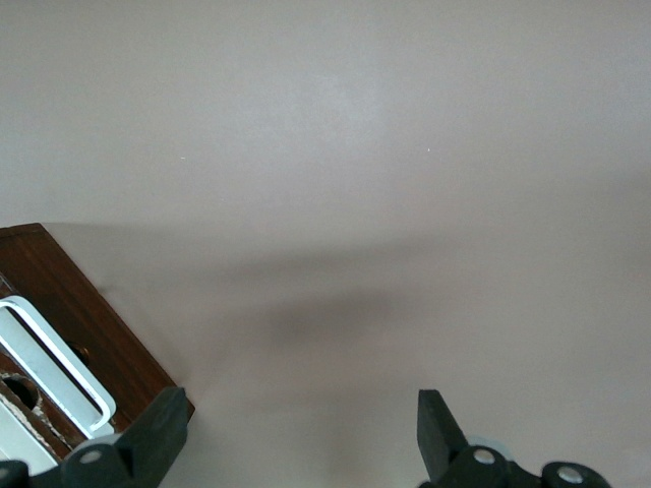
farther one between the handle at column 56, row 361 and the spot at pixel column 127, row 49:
the spot at pixel column 127, row 49
